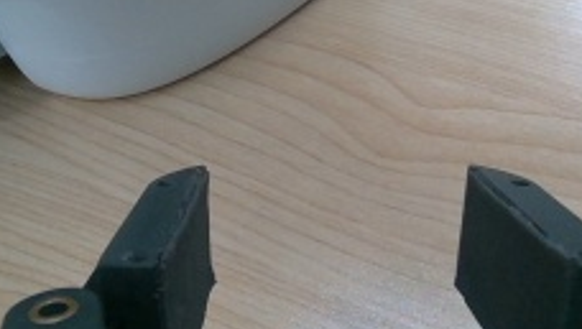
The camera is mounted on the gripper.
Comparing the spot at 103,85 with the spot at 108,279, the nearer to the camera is the spot at 108,279.
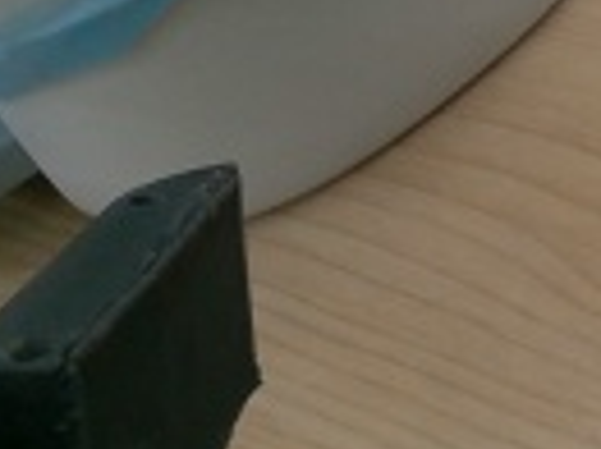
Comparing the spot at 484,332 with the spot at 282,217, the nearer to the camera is the spot at 484,332.
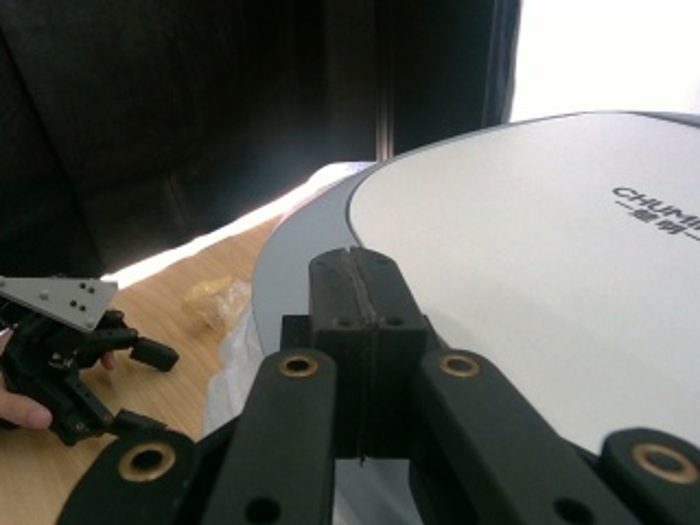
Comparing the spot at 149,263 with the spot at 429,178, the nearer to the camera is the spot at 429,178.
